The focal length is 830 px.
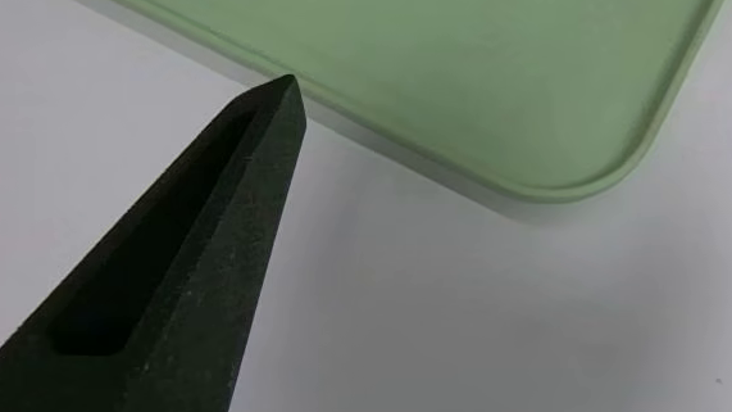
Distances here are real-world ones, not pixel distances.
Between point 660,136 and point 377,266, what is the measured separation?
0.098 m

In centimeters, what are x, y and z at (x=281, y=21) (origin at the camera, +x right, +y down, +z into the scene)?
(-2.8, -6.3, 28.9)

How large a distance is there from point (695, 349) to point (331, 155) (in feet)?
0.415

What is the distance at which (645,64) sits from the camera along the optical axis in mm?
262

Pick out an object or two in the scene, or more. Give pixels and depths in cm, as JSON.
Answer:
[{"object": "bare table", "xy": [489, 388], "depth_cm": 23.9}]

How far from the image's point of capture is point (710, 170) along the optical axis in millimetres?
248

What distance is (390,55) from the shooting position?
0.913ft

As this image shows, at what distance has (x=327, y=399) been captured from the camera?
0.246 m

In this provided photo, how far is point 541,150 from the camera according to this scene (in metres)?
0.258

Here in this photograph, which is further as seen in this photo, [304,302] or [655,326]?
[304,302]

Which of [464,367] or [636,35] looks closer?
[464,367]

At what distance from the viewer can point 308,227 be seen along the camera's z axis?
0.264 meters

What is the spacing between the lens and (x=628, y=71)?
0.263 meters

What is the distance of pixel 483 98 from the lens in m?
0.268

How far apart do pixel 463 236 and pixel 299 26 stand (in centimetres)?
9.3

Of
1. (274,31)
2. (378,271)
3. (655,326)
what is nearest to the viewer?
(655,326)

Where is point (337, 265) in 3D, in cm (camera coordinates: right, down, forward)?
(-0.7, 1.7, 25.9)

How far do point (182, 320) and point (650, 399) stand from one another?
0.586 ft
